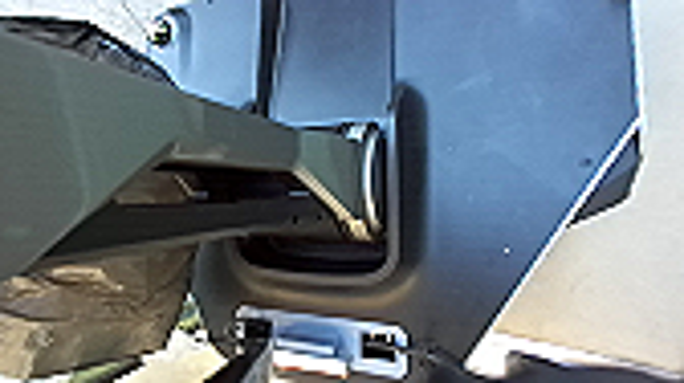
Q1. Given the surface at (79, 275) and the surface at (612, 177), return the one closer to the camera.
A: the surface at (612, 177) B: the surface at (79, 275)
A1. B: the surface at (79, 275)

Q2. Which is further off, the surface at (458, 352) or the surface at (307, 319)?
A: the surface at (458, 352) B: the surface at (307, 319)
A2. B: the surface at (307, 319)

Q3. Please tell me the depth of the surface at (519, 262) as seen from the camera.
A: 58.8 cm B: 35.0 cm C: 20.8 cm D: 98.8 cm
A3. B: 35.0 cm

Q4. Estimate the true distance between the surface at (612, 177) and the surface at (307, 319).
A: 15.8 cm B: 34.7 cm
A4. B: 34.7 cm

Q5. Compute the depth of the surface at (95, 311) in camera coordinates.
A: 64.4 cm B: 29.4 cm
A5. B: 29.4 cm

